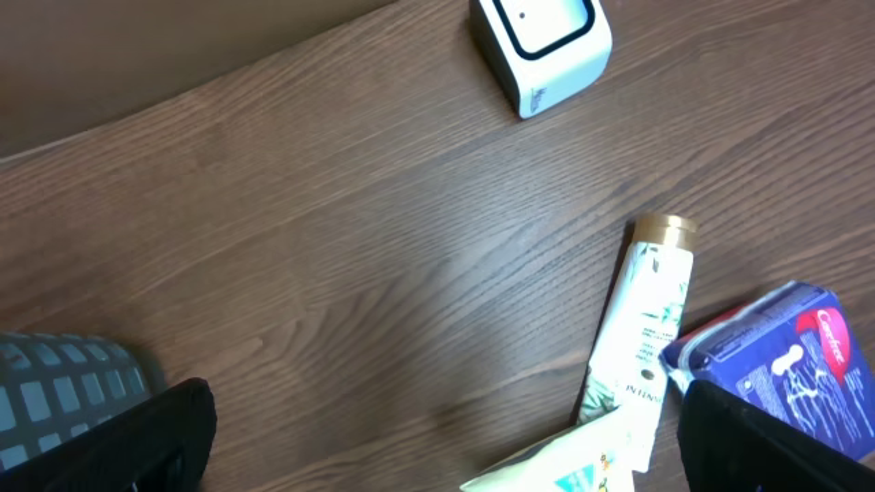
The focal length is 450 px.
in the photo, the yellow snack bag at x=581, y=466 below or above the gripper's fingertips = below
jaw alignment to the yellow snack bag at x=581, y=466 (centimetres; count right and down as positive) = +10.4, +21.3
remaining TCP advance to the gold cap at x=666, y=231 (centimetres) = 25.8
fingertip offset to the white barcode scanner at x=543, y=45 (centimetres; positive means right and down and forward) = +8.4, -6.1, +32.1
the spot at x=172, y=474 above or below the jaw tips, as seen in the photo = below
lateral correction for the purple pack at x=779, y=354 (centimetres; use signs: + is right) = +24.0
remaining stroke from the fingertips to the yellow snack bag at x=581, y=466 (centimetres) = 14.7
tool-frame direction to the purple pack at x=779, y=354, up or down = down
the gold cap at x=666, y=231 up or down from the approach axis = down
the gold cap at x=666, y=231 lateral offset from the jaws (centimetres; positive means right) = +18.5
